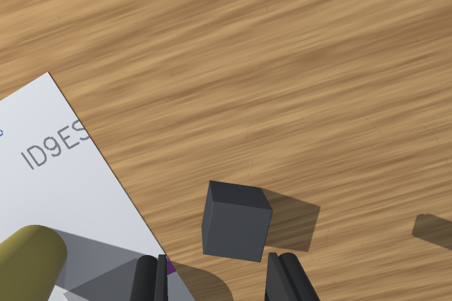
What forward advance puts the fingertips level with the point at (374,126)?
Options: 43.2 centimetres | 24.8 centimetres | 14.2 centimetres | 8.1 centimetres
14.2 centimetres
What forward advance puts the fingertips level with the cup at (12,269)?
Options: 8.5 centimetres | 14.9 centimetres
8.5 centimetres
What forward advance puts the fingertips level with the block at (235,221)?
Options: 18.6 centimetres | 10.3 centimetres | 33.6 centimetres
10.3 centimetres
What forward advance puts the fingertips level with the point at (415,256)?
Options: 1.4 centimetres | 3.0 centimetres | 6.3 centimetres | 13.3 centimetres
13.3 centimetres
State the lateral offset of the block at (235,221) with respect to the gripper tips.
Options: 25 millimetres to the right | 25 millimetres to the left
25 millimetres to the right
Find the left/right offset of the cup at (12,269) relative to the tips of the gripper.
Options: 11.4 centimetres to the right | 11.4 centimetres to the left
11.4 centimetres to the left
